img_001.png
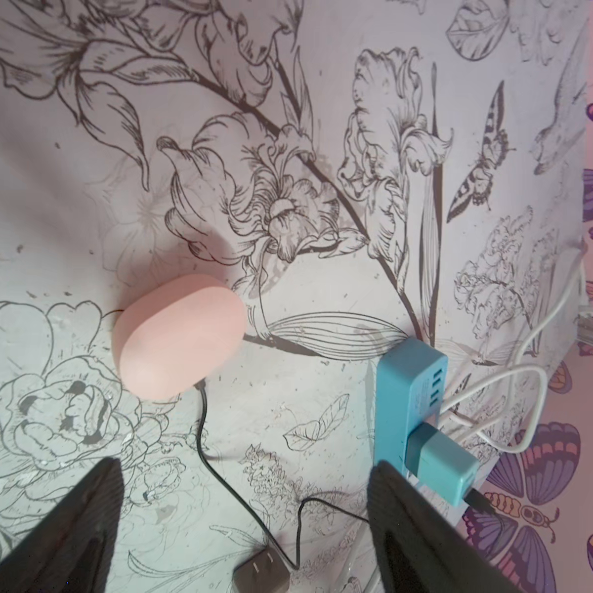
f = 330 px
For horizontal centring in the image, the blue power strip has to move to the left.
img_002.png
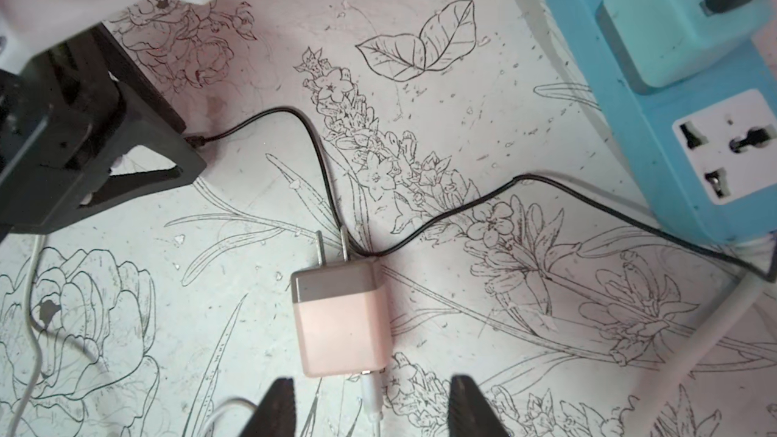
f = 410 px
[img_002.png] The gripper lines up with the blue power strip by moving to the right.
